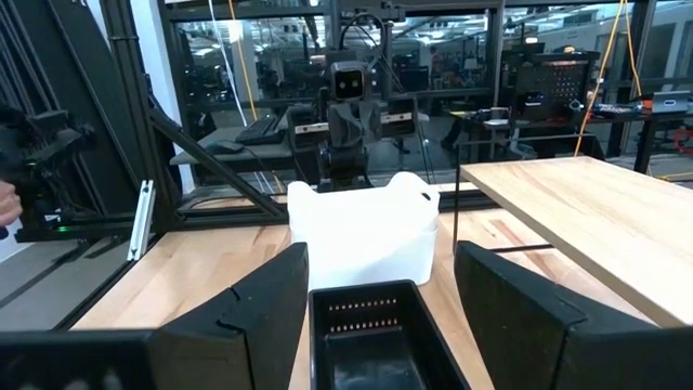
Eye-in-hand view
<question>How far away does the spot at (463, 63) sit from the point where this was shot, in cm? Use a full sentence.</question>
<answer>The estimated depth of the spot at (463, 63) from the camera is 340.2 cm.</answer>
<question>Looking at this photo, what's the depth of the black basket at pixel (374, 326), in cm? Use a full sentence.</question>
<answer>From the lens, the black basket at pixel (374, 326) is about 38.4 cm away.</answer>
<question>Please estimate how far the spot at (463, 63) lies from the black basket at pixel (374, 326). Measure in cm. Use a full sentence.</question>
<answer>Measured point to point, the spot at (463, 63) and the black basket at pixel (374, 326) are 350.5 cm apart.</answer>
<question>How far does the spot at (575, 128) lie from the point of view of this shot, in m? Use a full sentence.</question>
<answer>Seen from the camera, the spot at (575, 128) lies at a depth of 2.356 m.</answer>
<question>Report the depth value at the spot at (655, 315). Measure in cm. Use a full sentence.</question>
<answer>The z-distance from the camera to the spot at (655, 315) is 20.6 cm.</answer>
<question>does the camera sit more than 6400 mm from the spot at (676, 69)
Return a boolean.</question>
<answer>false</answer>
